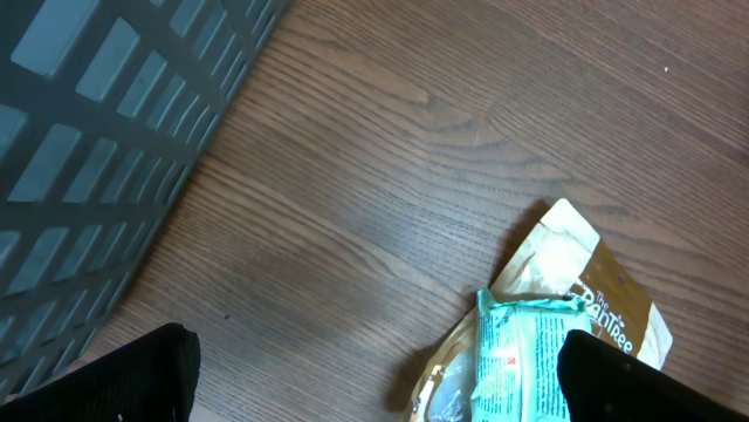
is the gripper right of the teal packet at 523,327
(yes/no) No
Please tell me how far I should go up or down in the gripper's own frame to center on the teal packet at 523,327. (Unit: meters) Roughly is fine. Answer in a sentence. The TCP, moving up or down in the gripper's own frame to center on the teal packet at 523,327, needs to go 0.11 meters down.
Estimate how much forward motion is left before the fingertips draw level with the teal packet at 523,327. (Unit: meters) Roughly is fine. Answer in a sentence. For the fingertips to be even with the teal packet at 523,327, the arm must advance 0.12 meters.
